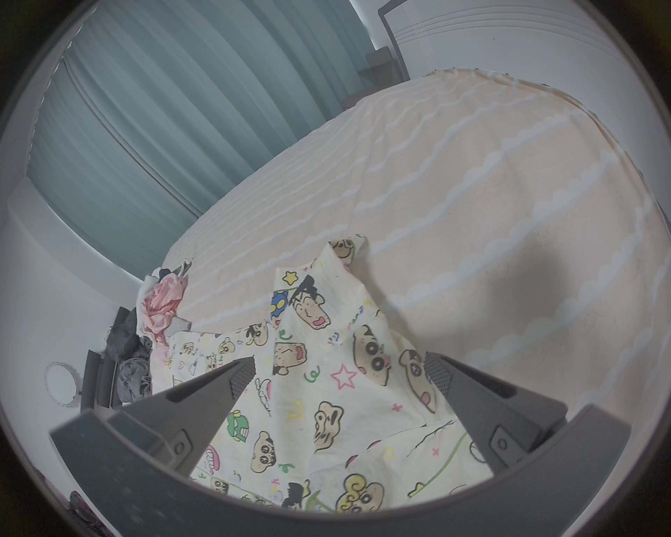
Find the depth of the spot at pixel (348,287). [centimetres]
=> 17.2 cm
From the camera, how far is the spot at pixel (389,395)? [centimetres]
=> 11.1 cm
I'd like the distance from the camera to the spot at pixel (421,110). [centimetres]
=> 23.3 cm
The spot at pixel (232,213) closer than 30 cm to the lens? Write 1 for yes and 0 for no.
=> 0
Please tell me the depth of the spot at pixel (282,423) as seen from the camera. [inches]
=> 6.2 in
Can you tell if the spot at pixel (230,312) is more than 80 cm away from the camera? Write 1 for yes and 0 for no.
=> 0
